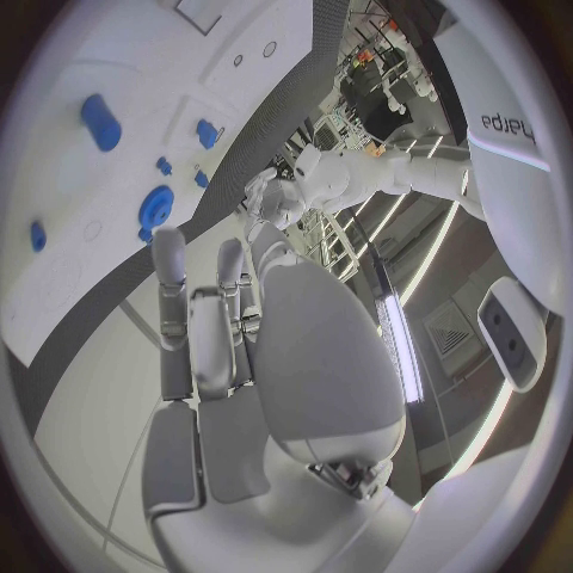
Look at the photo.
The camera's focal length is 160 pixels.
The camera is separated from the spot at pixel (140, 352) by 81 cm.
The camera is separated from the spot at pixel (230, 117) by 19 cm.
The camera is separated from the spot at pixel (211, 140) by 16 cm.
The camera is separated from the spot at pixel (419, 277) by 155 cm.
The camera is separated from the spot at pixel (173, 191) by 22 cm.
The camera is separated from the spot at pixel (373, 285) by 269 cm.
